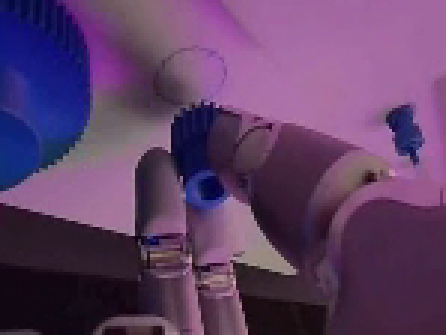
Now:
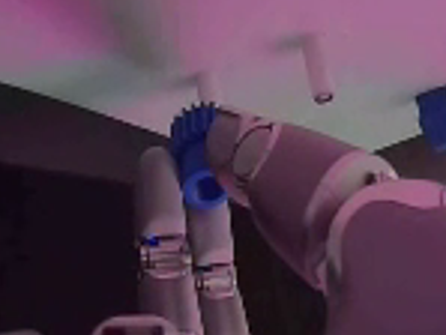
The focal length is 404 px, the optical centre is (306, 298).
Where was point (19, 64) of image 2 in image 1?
[113, 220]
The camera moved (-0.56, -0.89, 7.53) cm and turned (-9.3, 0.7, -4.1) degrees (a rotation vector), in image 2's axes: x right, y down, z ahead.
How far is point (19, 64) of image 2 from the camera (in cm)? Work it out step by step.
Match in image 1: (113, 220)
Lens distortion: too large to triangulate
Depth by eye ≈ 9.4 cm
